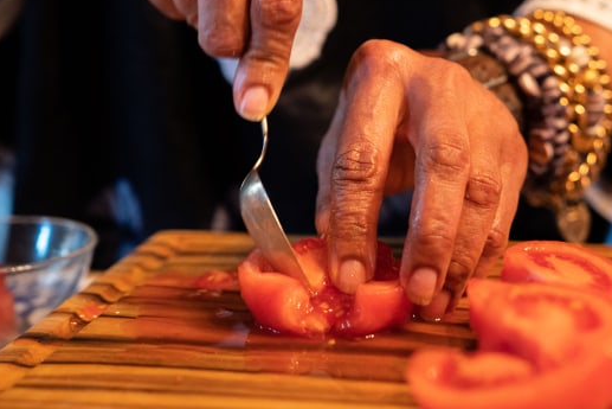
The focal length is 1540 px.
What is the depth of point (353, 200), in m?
0.543
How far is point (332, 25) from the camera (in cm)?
68.6
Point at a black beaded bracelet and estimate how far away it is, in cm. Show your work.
Pixel: (552, 104)
Endpoints: (521, 17), (587, 235)
Size in pixels = sqrt((587 - 521)**2 + (235 - 17)**2) = 228 px
Actual size ~ 9.1 cm
Depth = focal length * actual size / size in pixels = 1540 * 9.1 / 228 = 61.5 cm
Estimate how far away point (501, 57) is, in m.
0.615
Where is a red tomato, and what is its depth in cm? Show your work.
Pixel: (326, 298)
Endpoints: (239, 288), (411, 305)
Size in pixels = sqrt((411 - 239)**2 + (305 - 288)**2) = 173 px
Actual size ~ 6.1 cm
Depth = focal length * actual size / size in pixels = 1540 * 6.1 / 173 = 54.3 cm
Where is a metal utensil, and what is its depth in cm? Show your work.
Pixel: (268, 221)
Endpoints: (262, 119), (309, 291)
Size in pixels = sqrt((309 - 262)**2 + (291 - 119)**2) = 178 px
Actual size ~ 6.5 cm
Depth = focal length * actual size / size in pixels = 1540 * 6.5 / 178 = 56.2 cm
